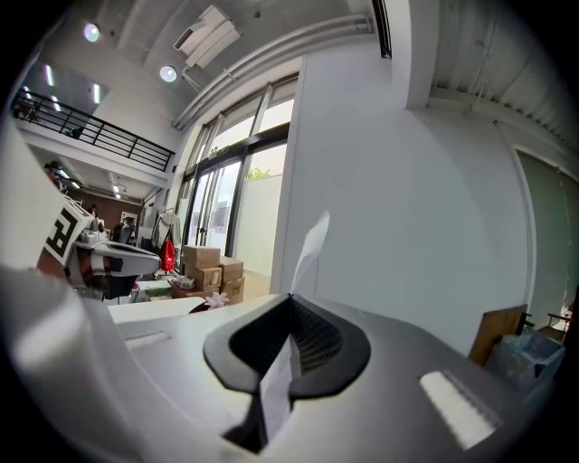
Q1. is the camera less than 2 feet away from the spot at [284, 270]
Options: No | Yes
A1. No

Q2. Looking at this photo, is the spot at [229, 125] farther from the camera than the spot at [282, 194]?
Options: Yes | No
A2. Yes

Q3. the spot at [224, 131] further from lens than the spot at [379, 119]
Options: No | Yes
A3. Yes

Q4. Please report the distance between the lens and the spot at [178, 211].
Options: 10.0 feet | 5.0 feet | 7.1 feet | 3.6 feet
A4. 10.0 feet

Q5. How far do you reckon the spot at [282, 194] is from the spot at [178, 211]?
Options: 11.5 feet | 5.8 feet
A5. 11.5 feet

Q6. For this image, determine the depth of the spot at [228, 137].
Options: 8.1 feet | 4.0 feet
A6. 8.1 feet

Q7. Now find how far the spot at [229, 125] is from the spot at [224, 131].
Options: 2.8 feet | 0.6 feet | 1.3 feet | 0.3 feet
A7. 0.6 feet

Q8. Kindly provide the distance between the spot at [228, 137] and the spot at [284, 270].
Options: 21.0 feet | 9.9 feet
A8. 9.9 feet

